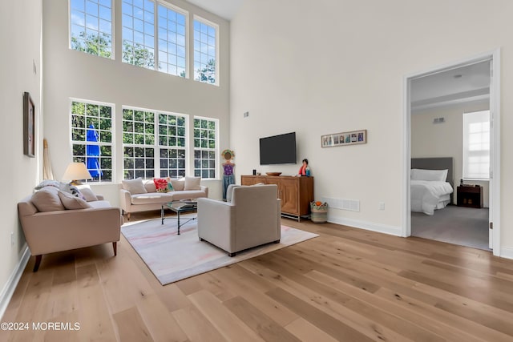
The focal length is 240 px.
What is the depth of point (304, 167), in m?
4.81
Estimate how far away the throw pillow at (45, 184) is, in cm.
334.4
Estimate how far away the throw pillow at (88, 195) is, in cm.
397.9
